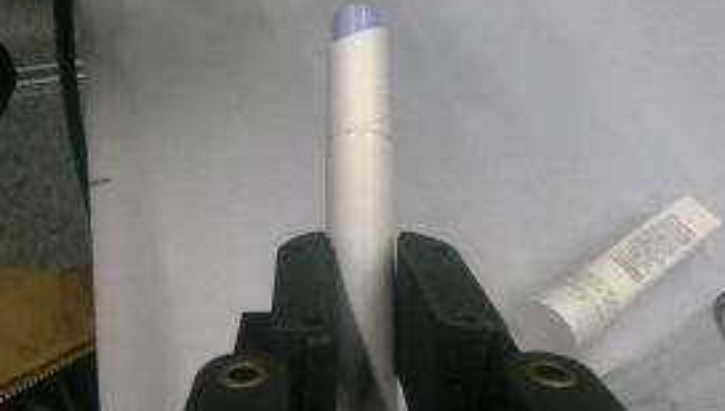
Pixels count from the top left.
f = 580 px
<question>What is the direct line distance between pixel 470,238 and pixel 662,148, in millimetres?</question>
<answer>111</answer>
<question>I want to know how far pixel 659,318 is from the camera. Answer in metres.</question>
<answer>0.23</answer>
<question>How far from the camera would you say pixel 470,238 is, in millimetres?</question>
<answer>242</answer>
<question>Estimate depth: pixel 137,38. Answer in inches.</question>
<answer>11</answer>
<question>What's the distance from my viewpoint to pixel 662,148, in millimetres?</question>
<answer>285</answer>
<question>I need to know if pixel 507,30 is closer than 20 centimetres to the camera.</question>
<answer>No.</answer>
